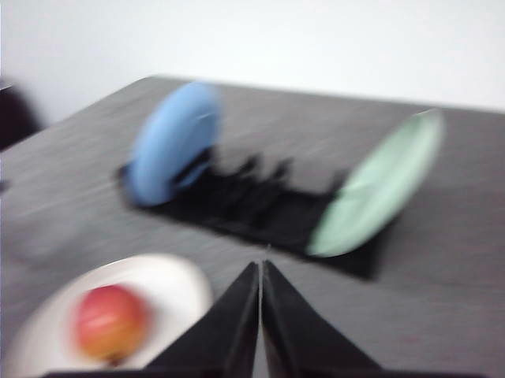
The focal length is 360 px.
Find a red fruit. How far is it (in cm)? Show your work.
Position in the image: (111, 324)
Endpoints: (76, 311), (145, 334)
Span in pixels = sqrt((145 - 76)**2 + (334 - 311)**2) = 73 px
Actual span ~ 7.2 cm
Distance from the camera = focal length * actual span / span in pixels = 360 * 7.2 / 73 = 35.5 cm
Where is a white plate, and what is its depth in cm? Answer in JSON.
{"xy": [172, 283], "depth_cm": 45.3}
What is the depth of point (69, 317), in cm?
43.4
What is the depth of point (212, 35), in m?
0.918
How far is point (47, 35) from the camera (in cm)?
125.1
